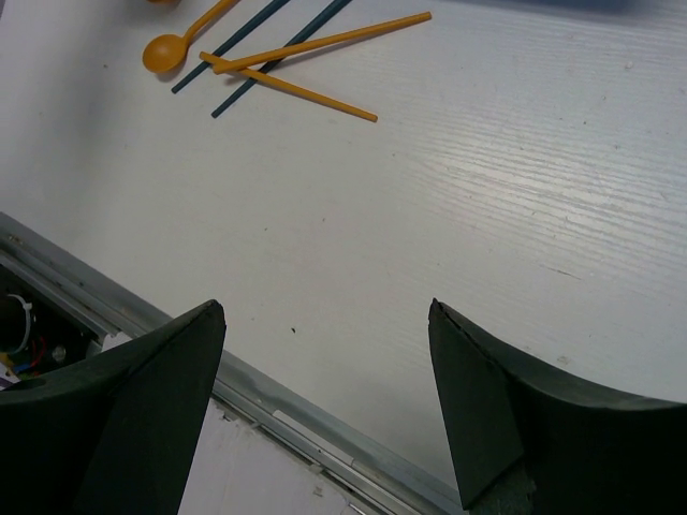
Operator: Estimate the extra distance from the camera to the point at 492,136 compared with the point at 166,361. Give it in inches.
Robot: approx. 7.0in
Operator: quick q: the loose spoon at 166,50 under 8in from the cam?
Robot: nope
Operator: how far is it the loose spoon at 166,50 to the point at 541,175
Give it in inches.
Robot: approx. 14.3in
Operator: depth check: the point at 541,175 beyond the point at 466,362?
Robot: yep
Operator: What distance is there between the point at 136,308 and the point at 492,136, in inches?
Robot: approx. 14.2in
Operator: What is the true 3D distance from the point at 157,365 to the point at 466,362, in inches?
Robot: approx. 2.9in
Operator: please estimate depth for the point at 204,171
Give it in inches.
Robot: approx. 15.2in
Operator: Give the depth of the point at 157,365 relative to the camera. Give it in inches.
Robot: approx. 3.7in
